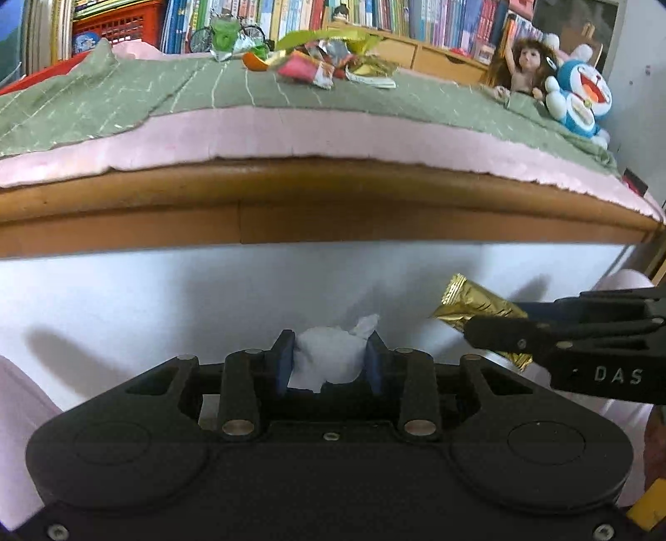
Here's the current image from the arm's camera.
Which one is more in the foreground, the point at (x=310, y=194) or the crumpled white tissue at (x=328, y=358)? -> the crumpled white tissue at (x=328, y=358)
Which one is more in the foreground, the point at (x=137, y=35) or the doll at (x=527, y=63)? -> the point at (x=137, y=35)
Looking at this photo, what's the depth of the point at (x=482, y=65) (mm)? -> around 670 mm
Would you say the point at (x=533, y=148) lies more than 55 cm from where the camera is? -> no
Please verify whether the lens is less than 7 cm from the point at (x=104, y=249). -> no
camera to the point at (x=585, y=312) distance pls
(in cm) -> around 13.9 cm
